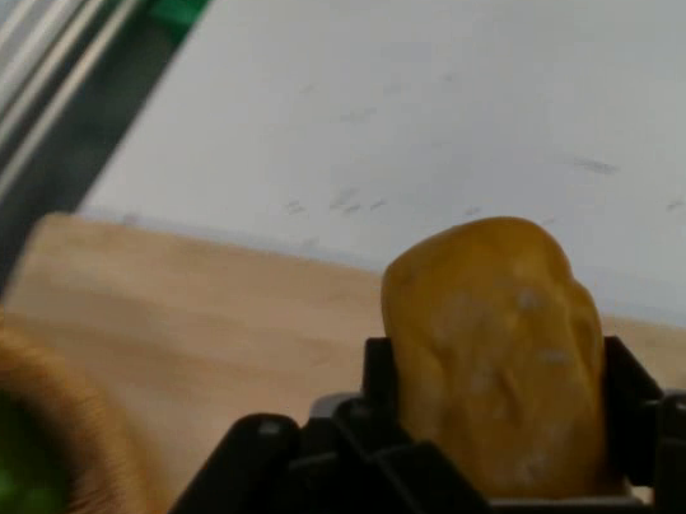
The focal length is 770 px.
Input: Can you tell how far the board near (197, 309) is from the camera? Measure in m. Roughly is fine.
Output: About 0.45 metres
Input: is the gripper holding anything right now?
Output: Yes, it's holding a lumpy yellow-brown object that looks like a potato.
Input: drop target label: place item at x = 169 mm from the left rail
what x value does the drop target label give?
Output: 169 mm
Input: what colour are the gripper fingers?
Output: black
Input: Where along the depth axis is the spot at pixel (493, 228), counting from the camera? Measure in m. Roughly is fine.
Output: About 0.17 metres
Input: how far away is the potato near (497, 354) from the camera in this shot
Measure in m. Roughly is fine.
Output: About 0.16 metres
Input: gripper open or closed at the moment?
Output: It's partly open, with its fingers closed around an object.
